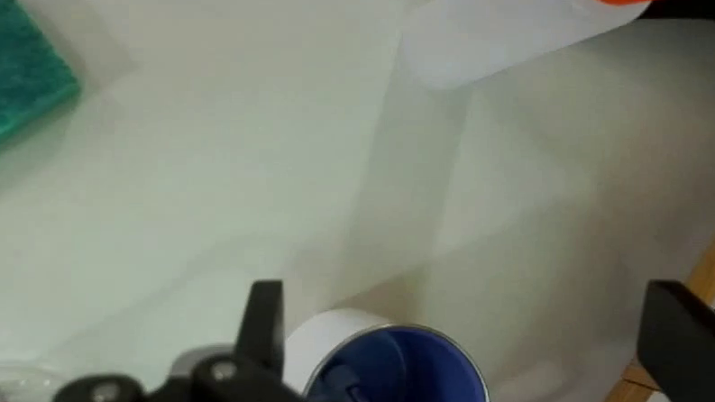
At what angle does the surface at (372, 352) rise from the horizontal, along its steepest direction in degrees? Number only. 4
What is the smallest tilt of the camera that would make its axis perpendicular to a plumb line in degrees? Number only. 71
